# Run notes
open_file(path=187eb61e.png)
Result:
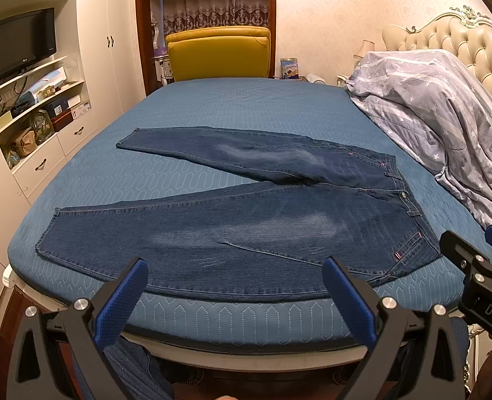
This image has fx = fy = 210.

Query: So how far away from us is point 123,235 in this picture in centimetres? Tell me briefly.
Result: 36.9 centimeters.
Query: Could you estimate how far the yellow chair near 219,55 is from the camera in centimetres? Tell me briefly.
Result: 142.2 centimeters from the camera.
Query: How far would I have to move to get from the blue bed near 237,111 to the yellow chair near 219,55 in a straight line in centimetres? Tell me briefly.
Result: approx 96.0 centimeters
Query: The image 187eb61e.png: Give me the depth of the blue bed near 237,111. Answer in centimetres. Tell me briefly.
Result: 89.1 centimeters or so.
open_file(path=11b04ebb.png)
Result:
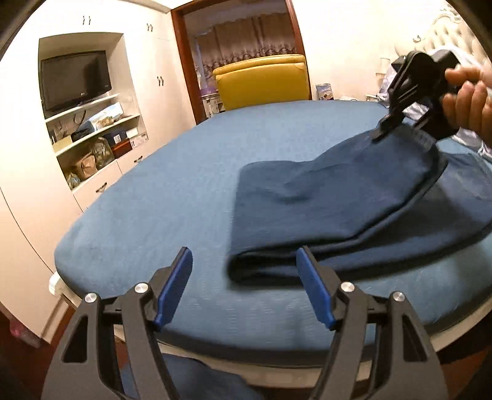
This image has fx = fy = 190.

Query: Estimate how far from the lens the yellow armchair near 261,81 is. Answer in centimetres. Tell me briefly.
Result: 148.9 centimeters or so.
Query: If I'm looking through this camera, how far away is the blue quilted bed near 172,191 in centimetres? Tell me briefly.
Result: Roughly 32.6 centimeters.
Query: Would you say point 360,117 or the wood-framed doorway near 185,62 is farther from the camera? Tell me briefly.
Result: The more distant is the wood-framed doorway near 185,62.
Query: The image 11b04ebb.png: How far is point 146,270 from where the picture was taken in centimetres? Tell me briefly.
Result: 17.7 centimeters or so.
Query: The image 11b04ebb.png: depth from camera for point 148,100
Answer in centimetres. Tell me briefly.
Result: Point 148,100 sits about 170.2 centimeters away.
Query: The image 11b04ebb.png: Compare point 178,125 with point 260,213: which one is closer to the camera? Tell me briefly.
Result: Looks like point 260,213.
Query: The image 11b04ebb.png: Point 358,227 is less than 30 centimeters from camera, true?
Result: Yes.
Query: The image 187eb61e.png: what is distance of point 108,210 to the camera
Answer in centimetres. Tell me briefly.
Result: Around 41.5 centimeters.
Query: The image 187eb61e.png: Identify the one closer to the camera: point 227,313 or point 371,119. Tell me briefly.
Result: Point 227,313, by the look of it.
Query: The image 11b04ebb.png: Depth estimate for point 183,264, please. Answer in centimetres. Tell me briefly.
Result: 9.6 centimeters from the camera.
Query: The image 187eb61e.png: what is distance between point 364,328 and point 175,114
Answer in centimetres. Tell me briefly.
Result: Just about 102.0 centimeters.
